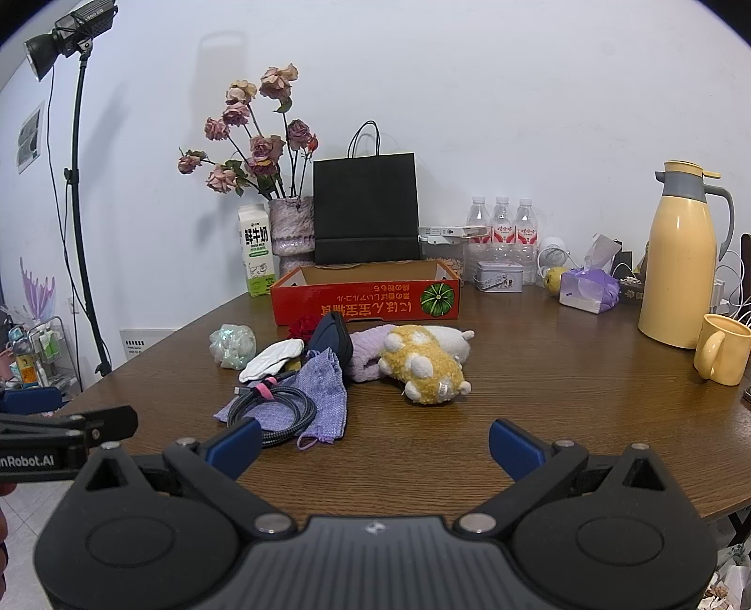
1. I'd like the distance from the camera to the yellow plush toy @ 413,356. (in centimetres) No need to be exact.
Approximately 34 centimetres.
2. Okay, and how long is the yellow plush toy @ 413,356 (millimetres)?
Approximately 92 millimetres.
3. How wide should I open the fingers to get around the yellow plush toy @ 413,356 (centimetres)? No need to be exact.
Approximately 5 centimetres.
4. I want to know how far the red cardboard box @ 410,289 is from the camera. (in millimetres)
Approximately 573 millimetres.
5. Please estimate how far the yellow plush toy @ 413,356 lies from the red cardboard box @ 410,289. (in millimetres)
Approximately 251 millimetres.
